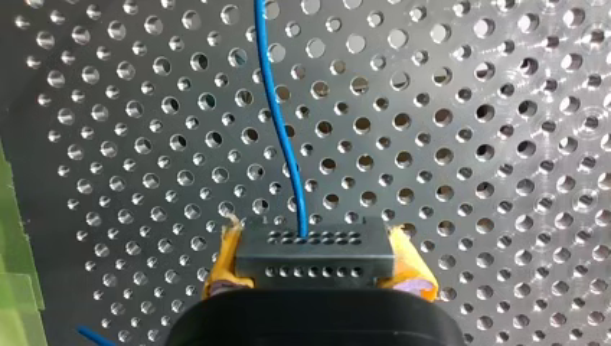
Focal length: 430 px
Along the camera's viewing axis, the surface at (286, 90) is 22.6 cm out.
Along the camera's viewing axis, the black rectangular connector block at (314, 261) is 10.9 cm out.
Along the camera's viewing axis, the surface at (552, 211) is 22.9 cm out.
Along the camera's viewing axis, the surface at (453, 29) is 20.8 cm out.
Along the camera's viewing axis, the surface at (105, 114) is 23.9 cm out.
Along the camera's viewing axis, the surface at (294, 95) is 22.4 cm out.
